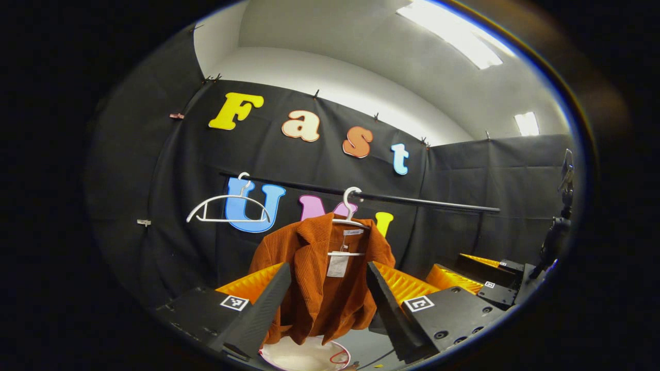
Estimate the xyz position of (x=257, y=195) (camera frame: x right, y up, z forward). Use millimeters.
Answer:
(-389, -46, 828)

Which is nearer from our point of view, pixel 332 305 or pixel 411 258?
pixel 332 305

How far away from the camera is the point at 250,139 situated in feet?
2.816

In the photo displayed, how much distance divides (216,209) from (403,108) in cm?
223.0

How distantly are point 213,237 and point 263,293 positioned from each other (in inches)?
34.97

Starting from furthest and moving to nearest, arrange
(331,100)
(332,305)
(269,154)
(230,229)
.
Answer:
(331,100), (269,154), (230,229), (332,305)

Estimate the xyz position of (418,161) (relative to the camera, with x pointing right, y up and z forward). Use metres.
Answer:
(0.743, 0.257, 1.224)

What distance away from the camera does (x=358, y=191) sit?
408 millimetres

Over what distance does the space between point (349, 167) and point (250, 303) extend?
3.298 ft

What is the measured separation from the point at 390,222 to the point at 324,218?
80.9 centimetres

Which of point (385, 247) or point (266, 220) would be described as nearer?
point (385, 247)

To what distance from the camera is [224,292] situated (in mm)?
71

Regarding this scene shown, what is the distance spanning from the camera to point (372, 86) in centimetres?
166.4

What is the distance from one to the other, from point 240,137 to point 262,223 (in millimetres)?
584

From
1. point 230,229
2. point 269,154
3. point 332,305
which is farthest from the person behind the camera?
point 269,154

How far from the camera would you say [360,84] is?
1.616m

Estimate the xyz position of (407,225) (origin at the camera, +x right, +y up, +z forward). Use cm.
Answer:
(55.4, -30.4, 106.2)

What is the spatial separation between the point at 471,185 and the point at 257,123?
1482 mm

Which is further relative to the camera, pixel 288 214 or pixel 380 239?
pixel 288 214

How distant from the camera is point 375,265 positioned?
0.457 ft

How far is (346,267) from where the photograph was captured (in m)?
0.410

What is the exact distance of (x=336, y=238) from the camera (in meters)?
0.410

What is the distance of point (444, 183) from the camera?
0.929 metres
